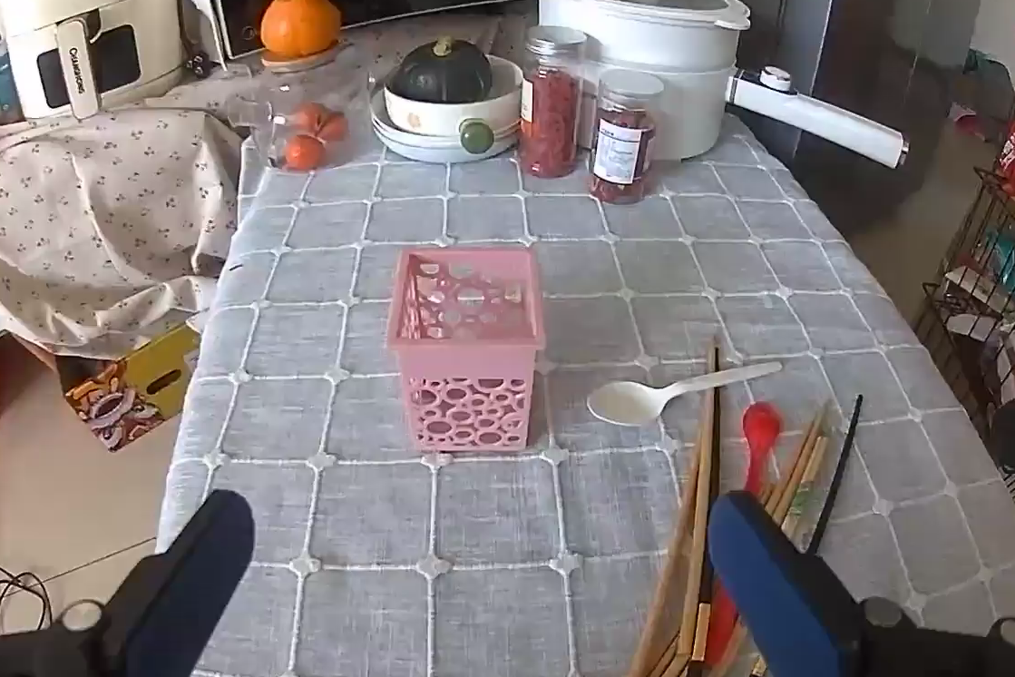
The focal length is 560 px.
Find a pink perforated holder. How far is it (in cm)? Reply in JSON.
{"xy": [468, 350], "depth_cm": 26.2}
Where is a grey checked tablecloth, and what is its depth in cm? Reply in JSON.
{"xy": [413, 613], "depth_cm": 26.2}
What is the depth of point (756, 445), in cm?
31.7
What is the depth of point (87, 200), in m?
0.51
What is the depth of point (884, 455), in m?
0.30
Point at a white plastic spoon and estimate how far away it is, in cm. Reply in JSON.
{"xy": [672, 392], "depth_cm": 34.3}
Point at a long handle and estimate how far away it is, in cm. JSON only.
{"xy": [821, 116], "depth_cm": 45.8}
